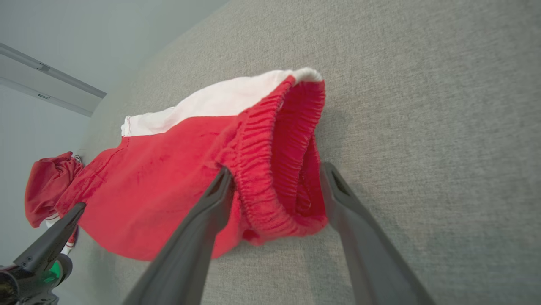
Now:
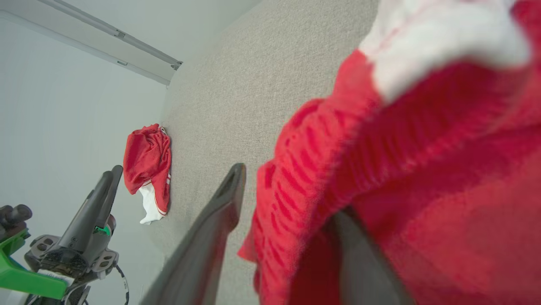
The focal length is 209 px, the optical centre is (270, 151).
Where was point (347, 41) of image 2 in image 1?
[219, 64]
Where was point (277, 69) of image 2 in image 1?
[175, 89]
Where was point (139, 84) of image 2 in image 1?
[62, 117]
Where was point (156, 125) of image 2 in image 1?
[69, 153]
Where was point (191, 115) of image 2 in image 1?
[105, 139]
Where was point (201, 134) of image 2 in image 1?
hidden
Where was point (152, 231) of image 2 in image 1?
hidden
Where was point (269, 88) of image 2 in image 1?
[168, 105]
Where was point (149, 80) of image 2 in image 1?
[75, 114]
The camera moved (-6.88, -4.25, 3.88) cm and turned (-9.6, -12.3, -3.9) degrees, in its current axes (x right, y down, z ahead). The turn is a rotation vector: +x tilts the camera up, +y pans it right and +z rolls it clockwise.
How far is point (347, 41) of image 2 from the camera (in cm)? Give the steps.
Same point in image 1: (219, 64)
Lens distortion: small
Without the rotation = (219, 64) rotated by (9.6, 12.3, 3.9) degrees = (270, 20)
Parallax in x = 270 − 347 = -77 px
Pixels from centre = 270 − 270 = 0 px
Depth = (focal length × move right − pixels from centre × move ahead) ÷ parallax = (209 × (-6.88) − 0 × 3.88) ÷ (-77) = (-1437.92 − 0) ÷ (-77) = -1437.92 ÷ (-77) = 18.7 cm
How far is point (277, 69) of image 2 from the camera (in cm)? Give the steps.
Same point in image 1: (175, 89)
Lens distortion: small
Without the rotation = (175, 89) rotated by (9.6, 12.3, 3.9) degrees = (226, 49)
Parallax in x = 226 − 277 = -51 px
Pixels from centre = 226 − 270 = -44 px
Depth = (focal length × move right − pixels from centre × move ahead) ÷ parallax = (209 × (-6.88) − (-44) × 3.88) ÷ (-51) = (-1437.92 − (-170.72)) ÷ (-51) = -1267.2 ÷ (-51) = 24.8 cm
